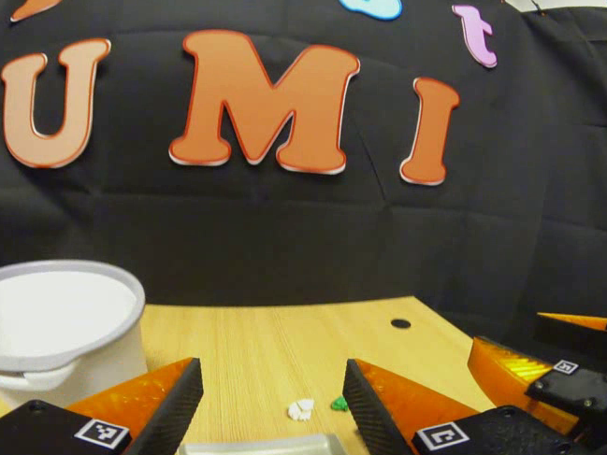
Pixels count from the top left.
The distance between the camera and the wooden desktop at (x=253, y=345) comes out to 19 in.
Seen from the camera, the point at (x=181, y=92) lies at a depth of 17 in.
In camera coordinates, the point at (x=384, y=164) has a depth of 23 in.
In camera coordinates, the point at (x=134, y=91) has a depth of 16 in.
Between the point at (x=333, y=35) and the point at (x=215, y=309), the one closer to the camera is the point at (x=333, y=35).
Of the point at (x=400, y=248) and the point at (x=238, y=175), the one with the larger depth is the point at (x=400, y=248).
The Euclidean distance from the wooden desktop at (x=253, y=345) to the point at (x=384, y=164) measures 18 in.
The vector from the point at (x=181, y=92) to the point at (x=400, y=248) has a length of 23 in.
